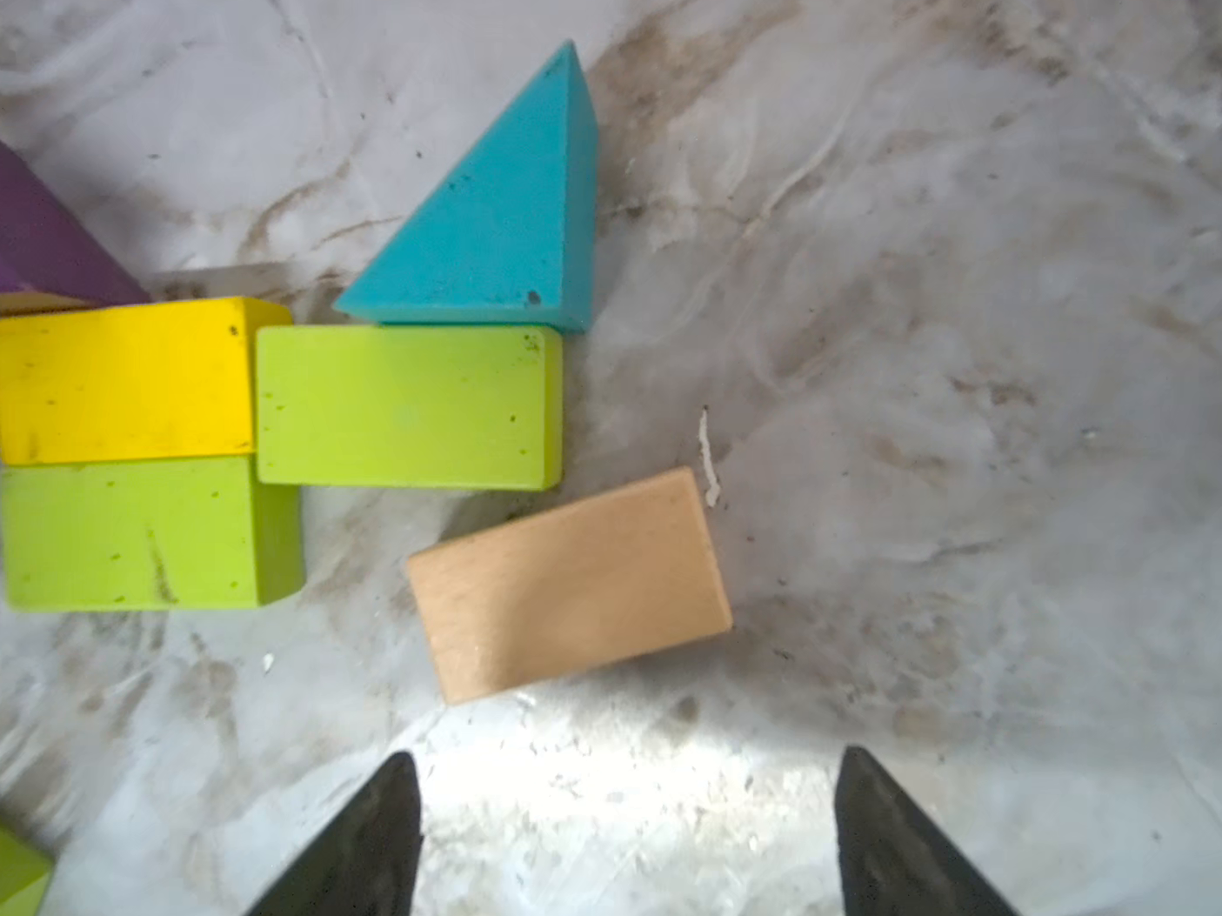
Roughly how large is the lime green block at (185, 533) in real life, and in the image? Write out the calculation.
Physical size ≈ 6.2 cm
Edges: (3, 543), (300, 528)
Size in the image = √((300 - 3)² + (543 - 528)²) = 297 px
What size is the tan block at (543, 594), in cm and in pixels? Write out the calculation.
Physical size ≈ 5.8 cm
Edges: (425, 628), (711, 547)
Size in the image = √((711 - 425)² + (628 - 547)²) = 297 px
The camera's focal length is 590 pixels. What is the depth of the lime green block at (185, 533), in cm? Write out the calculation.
Depth = focal length · physical size / size in the image = 590 · 6.2 / 297 = 12.3 cm
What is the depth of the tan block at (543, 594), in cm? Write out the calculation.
Depth = focal length · physical size / size in the image = 590 · 5.8 / 297 = 11.5 cm
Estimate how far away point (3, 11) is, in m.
0.138
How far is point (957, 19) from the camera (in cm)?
11.4
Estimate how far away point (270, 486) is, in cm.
12.4
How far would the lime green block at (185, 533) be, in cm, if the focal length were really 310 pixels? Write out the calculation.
Depth = focal length · physical size / size in the image = 310 · 6.2 / 297 = 6.5 cm
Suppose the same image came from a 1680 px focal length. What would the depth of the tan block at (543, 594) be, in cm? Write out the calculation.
Depth = focal length · physical size / size in the image = 1680 · 5.8 / 297 = 32.8 cm
